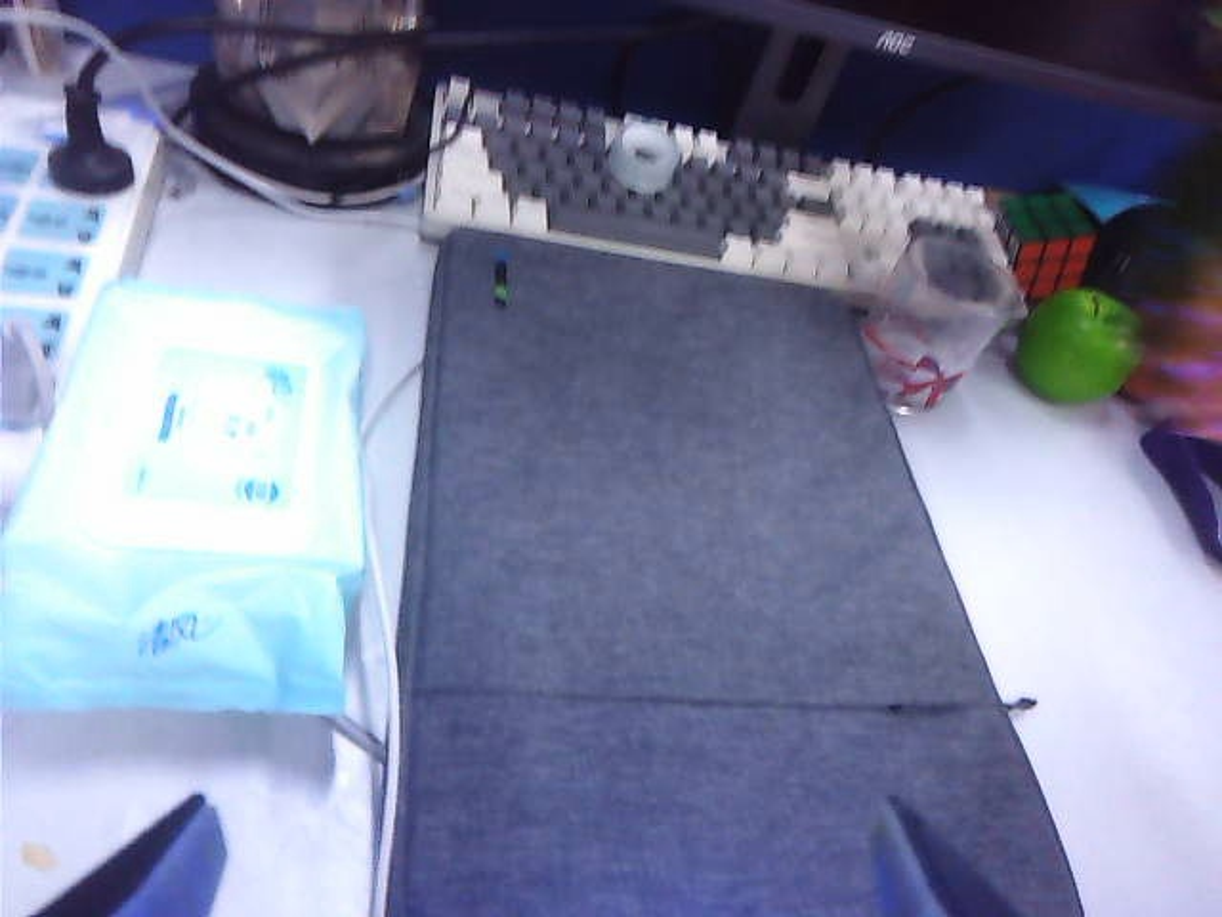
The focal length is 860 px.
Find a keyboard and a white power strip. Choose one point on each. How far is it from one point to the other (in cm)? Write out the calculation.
Keyboard: at (745, 209), depth ~ 60.8 cm
White power strip: at (65, 243), depth ~ 42.2 cm
Gap across the image ~ 36.2 cm
Depth gap = 60.8 - 42.2 = 18.6 cm
Straight-line distance = sqrt(gap across the image**2 + depth gap**2) = sqrt(36.2**2 + 18.6**2) = 40.7 cm
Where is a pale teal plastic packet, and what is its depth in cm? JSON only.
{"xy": [184, 558], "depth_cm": 30.9}
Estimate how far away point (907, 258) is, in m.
0.545
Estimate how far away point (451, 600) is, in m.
0.361
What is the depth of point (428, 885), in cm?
28.5
